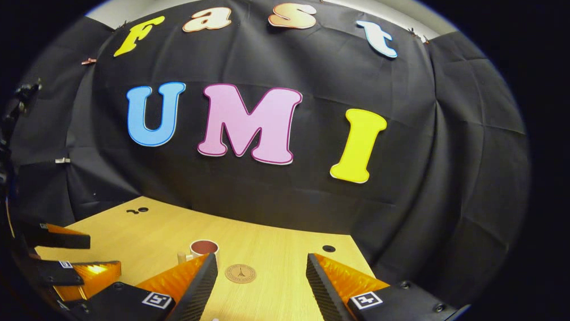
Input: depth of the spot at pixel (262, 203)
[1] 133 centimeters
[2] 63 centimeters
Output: 2
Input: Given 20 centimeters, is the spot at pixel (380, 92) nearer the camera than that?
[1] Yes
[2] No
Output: 2
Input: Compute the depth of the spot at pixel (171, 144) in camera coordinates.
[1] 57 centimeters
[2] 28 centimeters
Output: 1
